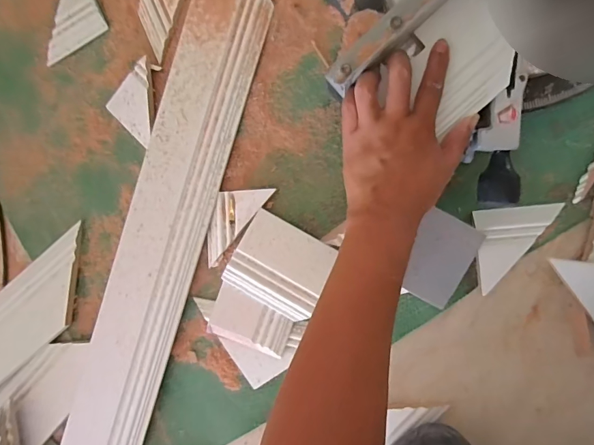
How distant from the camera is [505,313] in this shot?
0.471 meters

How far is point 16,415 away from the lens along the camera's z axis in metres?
0.520

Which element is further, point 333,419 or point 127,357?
point 127,357

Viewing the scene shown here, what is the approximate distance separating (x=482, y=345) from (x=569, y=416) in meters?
0.127

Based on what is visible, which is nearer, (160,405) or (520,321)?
(520,321)

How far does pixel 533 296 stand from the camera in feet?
1.522

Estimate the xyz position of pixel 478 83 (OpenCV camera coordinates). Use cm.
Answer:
(17.5, -13.5, 37.9)

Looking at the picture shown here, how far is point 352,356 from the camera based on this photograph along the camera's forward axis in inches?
10.91

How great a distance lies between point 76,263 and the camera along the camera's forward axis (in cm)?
52.5

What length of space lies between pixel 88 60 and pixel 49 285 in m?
0.301

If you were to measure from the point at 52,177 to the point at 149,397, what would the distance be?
31.6 centimetres

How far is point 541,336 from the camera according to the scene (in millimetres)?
465

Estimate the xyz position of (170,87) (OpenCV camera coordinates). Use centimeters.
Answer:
(-15.5, -16.6, 48.3)

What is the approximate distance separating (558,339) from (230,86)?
1.606 ft

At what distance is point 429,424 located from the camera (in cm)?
46.1

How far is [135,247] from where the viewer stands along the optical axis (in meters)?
0.491

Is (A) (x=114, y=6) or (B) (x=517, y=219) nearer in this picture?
(B) (x=517, y=219)

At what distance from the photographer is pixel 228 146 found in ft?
1.603

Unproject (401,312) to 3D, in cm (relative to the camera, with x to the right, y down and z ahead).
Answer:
(12.4, 10.7, 47.2)

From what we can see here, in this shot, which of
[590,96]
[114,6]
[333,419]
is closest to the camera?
[333,419]

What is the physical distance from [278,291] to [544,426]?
1.165 ft

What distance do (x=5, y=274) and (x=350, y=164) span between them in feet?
1.647

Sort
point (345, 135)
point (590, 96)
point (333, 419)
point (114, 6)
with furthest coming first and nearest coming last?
point (114, 6)
point (590, 96)
point (345, 135)
point (333, 419)
